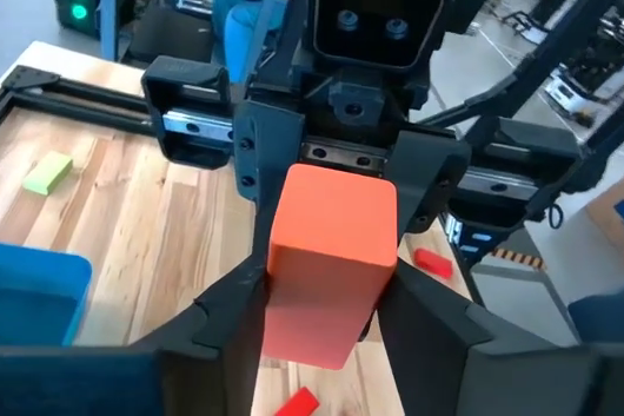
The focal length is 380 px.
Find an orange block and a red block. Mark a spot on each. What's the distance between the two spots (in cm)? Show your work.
Orange block: pixel (334, 246), depth ≈ 8.8 cm
Red block: pixel (433, 263), depth ≈ 61.6 cm
Difference in the image plane ≈ 23.9 cm
Depth difference = 61.6 - 8.8 = 52.8 cm
Straight-line distance = √(difference in the image plane² + depth difference²) = √(23.9² + 52.8²) = 58.0 cm
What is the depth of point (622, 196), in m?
2.821
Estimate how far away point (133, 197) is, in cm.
51.9
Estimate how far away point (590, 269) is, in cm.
253.5
